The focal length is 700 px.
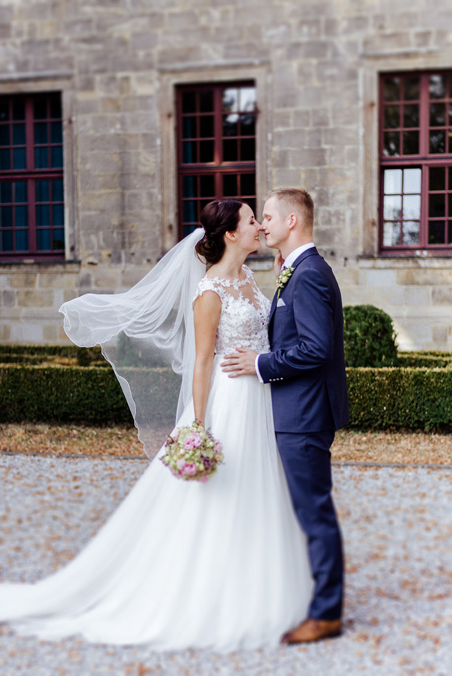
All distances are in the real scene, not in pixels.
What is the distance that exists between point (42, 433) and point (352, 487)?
3519 millimetres

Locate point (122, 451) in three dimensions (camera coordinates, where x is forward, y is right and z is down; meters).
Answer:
(6.36, -0.95, 1.03)

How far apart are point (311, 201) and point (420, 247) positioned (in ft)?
25.5

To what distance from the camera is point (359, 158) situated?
400 inches

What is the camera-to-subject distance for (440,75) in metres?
10.2

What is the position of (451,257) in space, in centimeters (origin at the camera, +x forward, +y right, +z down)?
(1006, 325, -116)

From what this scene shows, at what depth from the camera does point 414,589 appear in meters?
3.42

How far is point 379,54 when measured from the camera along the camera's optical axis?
33.0ft

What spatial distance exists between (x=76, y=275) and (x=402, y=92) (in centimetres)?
568

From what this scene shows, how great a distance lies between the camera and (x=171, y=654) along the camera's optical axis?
2.77m

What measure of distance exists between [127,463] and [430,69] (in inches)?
297

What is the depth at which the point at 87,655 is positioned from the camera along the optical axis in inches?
109

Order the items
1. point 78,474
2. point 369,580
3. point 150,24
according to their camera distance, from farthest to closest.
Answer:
1. point 150,24
2. point 78,474
3. point 369,580

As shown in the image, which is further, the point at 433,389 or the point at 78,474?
the point at 433,389

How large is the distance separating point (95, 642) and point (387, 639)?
1.20 metres

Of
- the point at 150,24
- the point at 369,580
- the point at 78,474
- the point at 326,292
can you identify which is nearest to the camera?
the point at 326,292

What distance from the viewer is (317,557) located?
8.97 ft

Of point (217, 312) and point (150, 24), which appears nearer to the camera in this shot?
point (217, 312)

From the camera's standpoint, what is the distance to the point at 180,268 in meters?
3.53

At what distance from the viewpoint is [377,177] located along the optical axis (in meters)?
10.3

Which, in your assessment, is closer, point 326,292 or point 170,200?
point 326,292

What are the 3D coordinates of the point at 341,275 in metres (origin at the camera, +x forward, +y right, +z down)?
(10.29, 1.70, -0.91)

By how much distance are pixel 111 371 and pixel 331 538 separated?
4.97 m
